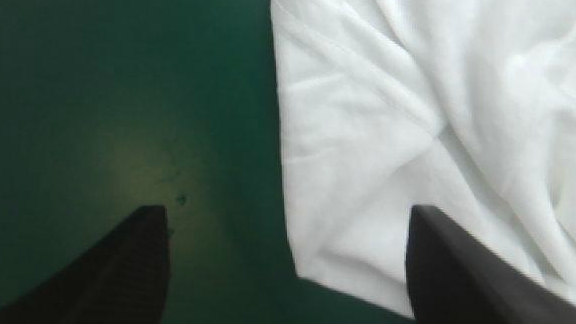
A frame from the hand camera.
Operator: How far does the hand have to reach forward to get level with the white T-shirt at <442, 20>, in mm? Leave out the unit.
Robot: 62
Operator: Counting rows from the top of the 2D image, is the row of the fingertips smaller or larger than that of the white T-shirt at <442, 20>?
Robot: larger
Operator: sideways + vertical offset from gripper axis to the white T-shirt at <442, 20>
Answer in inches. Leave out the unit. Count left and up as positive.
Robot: -2.0, 1.6
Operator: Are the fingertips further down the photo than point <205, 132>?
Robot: yes
